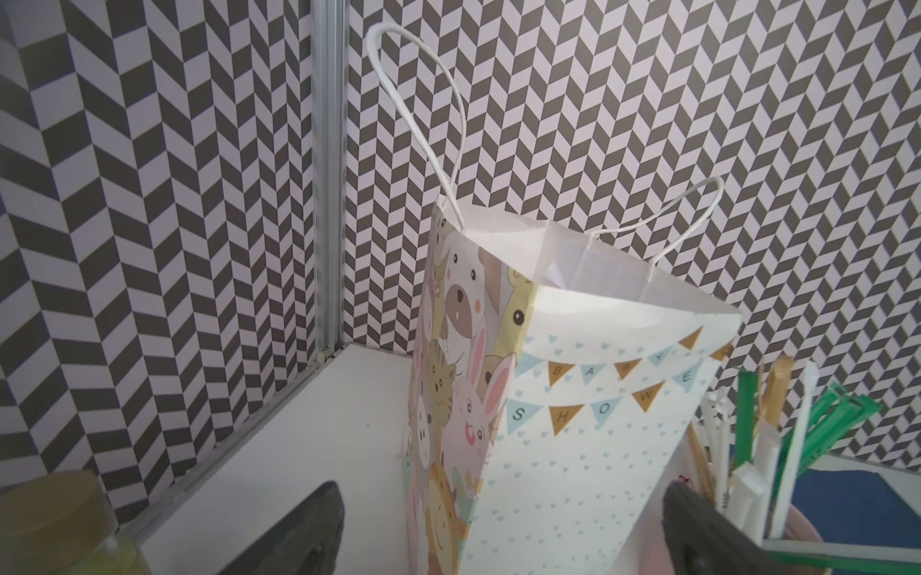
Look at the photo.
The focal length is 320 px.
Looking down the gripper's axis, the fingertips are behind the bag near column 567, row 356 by 1.4 inches.
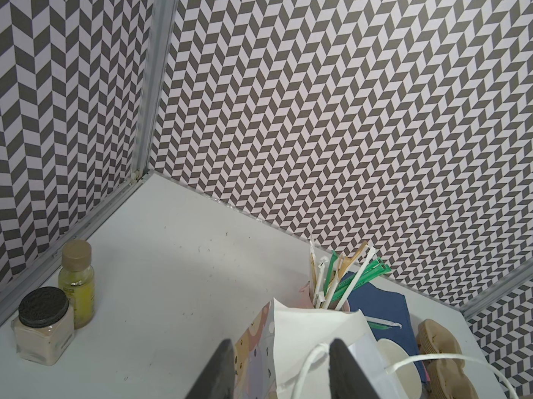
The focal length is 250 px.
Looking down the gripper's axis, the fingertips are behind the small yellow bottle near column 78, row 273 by 7.3 inches.
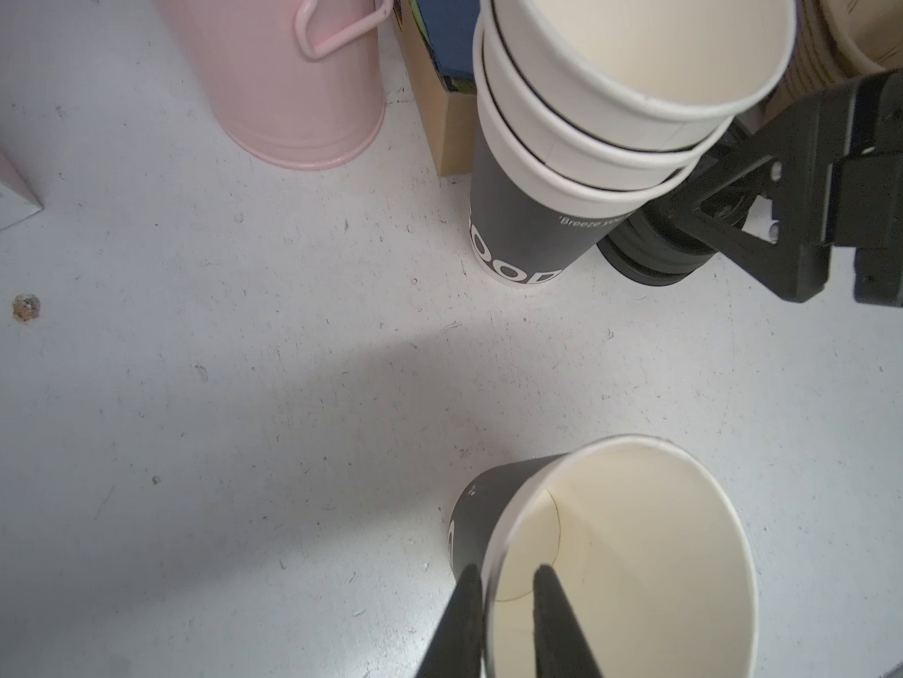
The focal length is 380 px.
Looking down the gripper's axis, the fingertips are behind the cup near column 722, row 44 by 3.0 inches.
